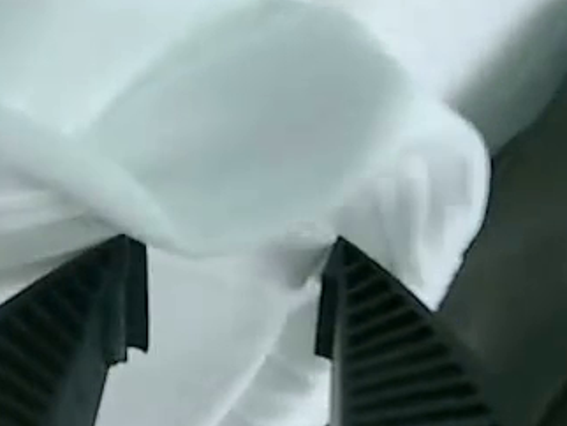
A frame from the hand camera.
does the camera sit more than 0.23m from the white shirt at (x=53, y=97)
a) No
b) Yes
a)

does the camera sit more than 0.08m from pixel (x=210, y=159)
a) No
b) Yes
b)

does the camera sit more than 0.074m from pixel (x=106, y=131)
a) No
b) Yes
b)

does the camera sit more than 0.09m from pixel (x=358, y=120)
a) No
b) Yes
b)

does the camera sit more than 0.3m from pixel (x=508, y=66)
a) Yes
b) No
b)

does the camera sit more than 0.08m from pixel (x=518, y=80)
a) Yes
b) No
a)

Quick check: how far is pixel (x=110, y=4) from the white shirt at (x=53, y=97)?
a) 0.019m
b) 0.029m
a)

